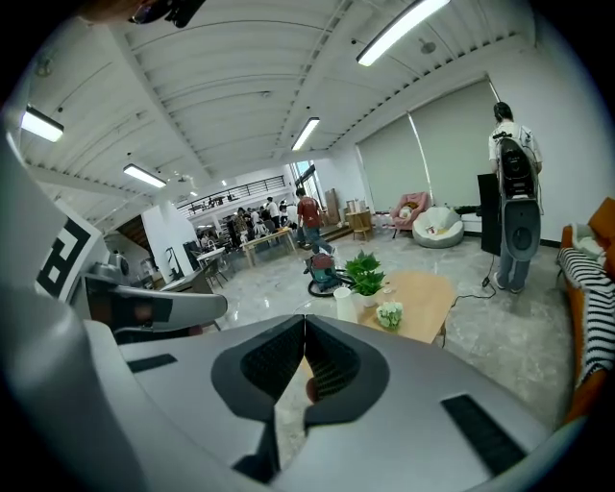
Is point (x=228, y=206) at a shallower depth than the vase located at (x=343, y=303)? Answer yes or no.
no
